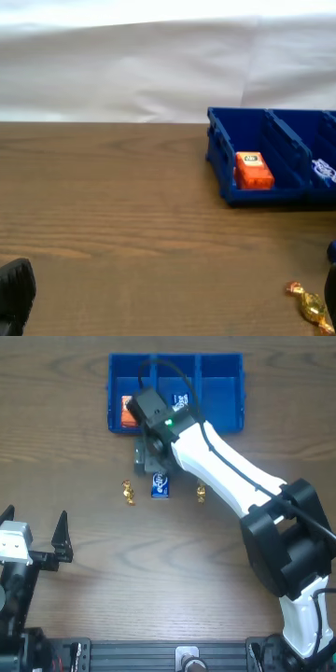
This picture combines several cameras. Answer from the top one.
The lateral move that lines the hand up with the blue-wrapped candy located at (326, 172) is 7.9 in to the right.
For alignment with the small orange wrapped candy located at (252, 172), the direction of travel is right.
